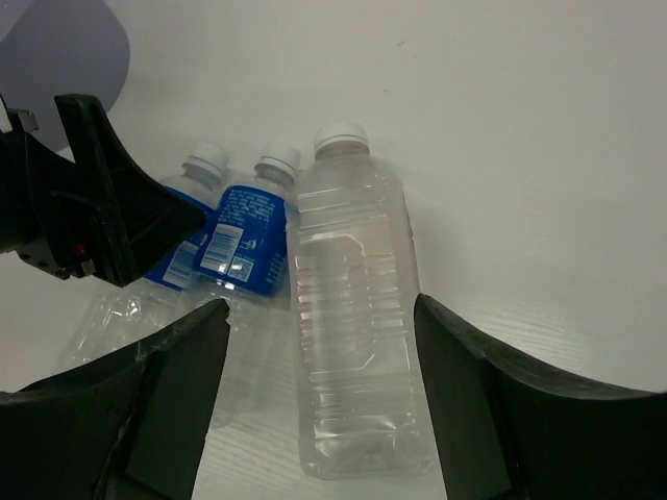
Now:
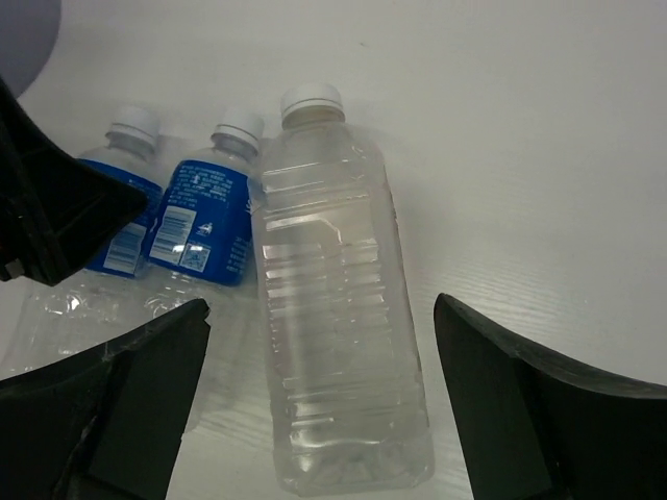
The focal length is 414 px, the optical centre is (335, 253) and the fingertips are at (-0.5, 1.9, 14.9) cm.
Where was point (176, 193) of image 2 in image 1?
[226, 213]
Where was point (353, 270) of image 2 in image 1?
[374, 279]
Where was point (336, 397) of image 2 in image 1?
[355, 390]
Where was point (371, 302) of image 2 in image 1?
[389, 307]
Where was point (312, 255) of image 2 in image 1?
[338, 266]
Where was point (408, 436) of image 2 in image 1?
[418, 429]
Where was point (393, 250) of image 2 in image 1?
[409, 264]
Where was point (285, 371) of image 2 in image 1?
[311, 366]
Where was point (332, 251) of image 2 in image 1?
[356, 263]
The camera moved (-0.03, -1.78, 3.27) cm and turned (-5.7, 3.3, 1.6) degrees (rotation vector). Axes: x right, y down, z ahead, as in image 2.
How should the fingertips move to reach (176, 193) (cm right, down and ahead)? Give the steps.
Same point in image 1: (226, 213)
Lens distortion: small, but the shift is too small to rely on once the turn is undone
Estimated depth ≈ 24.8 cm
Right of the camera = (x - centre x) * depth / focal length = (176 - 335) * 24.8 / 414 = -9.5 cm
Down from the camera = (y - centre y) * depth / focal length = (193 - 253) * 24.8 / 414 = -3.6 cm
From the fingertips = (right, down, depth) - fingertips = (-9.5, -3.6, 24.8) - (-0.5, 1.9, 14.9) = (-9.0, -5.5, 9.9) cm
Would closing now pinch that exact spot? no
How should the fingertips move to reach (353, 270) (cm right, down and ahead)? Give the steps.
Same point in image 1: (374, 279)
Lens distortion: small
With the camera's turn undone = (374, 279) rotated by (5.7, -3.3, -1.6) degrees = (350, 237)
Parallax in y = 237 - 270 = -33 px
Pixels from centre = 237 - 253 = -16 px
Depth = (focal length * move down - pixels from centre * move ahead) / parallax = (414 * (-1.78) - (-16) * 3.27) / (-33) = (-736.92 - (-52.32)) / (-33) = -684.6 / (-33) = 20.7 cm
Right of the camera = (x - centre x) * depth / focal length = (353 - 335) * 20.7 / 414 = 0.9 cm
Down from the camera = (y - centre y) * depth / focal length = (270 - 253) * 20.7 / 414 = 0.8 cm
From the fingertips = (right, down, depth) - fingertips = (0.9, 0.8, 20.7) - (-0.5, 1.9, 14.9) = (1.4, -1.1, 5.8) cm
Would closing now pinch that exact spot? no
